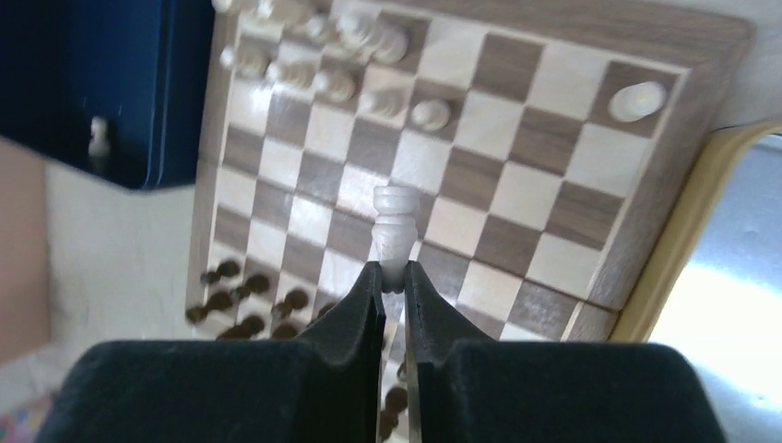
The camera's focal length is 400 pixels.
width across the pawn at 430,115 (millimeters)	21
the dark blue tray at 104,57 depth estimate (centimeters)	33.1
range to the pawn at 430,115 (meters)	0.217
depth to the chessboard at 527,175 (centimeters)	21.2
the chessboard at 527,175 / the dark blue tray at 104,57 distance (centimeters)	35.5
